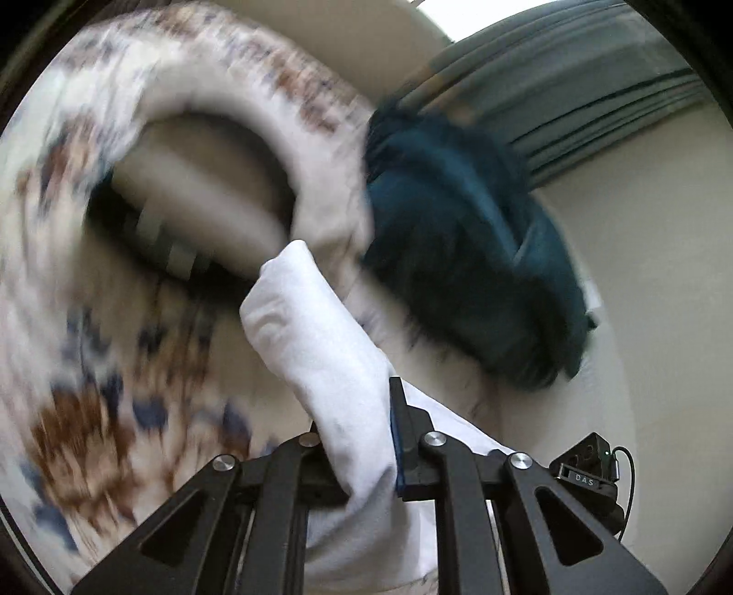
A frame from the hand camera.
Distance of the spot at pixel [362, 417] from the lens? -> About 0.088 m
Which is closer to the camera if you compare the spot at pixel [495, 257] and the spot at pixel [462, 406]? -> The spot at pixel [495, 257]
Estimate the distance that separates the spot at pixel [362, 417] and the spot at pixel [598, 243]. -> About 1.282 m
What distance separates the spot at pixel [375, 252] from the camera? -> About 0.521 m
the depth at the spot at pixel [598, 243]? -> About 0.863 m
